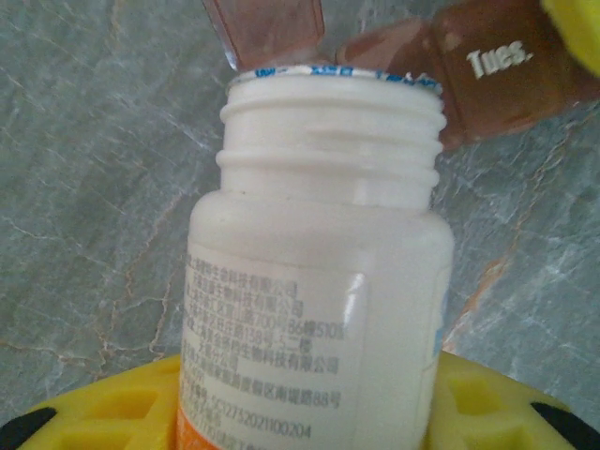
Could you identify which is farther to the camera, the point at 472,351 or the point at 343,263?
the point at 472,351

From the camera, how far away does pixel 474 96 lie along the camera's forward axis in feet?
0.335

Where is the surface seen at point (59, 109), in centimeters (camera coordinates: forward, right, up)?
(13.2, -8.5, 4.2)

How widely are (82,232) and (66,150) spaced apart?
3.1 centimetres

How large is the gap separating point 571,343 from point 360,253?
119 mm

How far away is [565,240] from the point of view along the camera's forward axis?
12.4 centimetres

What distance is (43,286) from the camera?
135 millimetres

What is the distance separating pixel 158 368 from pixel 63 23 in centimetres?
12.8

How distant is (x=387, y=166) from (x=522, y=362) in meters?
0.112

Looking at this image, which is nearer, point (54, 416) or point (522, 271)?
point (54, 416)

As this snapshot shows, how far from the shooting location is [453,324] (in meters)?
0.127

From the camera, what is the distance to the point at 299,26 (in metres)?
0.097

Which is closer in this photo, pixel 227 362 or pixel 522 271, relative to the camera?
pixel 227 362

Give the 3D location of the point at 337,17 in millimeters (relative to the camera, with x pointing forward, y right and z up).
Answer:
(126, 14, 72)

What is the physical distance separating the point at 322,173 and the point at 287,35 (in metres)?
0.064

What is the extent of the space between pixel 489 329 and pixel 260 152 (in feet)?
0.368

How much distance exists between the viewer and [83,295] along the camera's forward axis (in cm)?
13.4

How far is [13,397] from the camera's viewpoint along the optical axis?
137 mm

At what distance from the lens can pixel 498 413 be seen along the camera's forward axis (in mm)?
60

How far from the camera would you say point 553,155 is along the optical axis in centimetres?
12.3

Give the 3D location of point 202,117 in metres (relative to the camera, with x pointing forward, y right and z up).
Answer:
(0.130, -0.033, 0.038)
